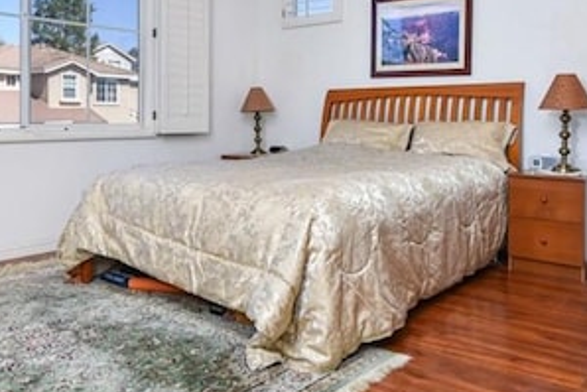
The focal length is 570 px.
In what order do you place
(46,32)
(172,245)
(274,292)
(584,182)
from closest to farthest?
1. (274,292)
2. (172,245)
3. (584,182)
4. (46,32)

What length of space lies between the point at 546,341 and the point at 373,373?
83cm

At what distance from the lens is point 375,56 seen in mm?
4572

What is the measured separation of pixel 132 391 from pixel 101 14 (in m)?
3.11

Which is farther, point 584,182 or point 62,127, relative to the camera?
point 62,127

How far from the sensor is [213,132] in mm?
5083

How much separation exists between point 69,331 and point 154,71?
8.30 feet

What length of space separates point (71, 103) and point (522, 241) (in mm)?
3239

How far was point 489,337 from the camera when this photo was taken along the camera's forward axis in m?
2.53

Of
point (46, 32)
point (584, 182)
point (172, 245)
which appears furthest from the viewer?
point (46, 32)

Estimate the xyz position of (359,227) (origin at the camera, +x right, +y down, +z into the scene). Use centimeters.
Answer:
(27, 11, 233)

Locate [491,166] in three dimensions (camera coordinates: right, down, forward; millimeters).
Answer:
(1229, -197, 3524)

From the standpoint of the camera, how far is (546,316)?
2.79 meters

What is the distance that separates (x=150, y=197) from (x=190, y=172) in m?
0.24

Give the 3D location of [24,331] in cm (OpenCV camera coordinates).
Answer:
(-115, 56, 255)

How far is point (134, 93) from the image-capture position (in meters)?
4.52

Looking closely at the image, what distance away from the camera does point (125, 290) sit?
312 centimetres

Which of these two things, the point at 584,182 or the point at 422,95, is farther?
the point at 422,95

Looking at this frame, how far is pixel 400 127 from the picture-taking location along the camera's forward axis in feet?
13.5

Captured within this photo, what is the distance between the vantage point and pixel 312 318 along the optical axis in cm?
221

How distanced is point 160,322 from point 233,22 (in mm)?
3283

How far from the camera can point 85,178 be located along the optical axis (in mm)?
4200

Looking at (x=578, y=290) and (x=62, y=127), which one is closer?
(x=578, y=290)
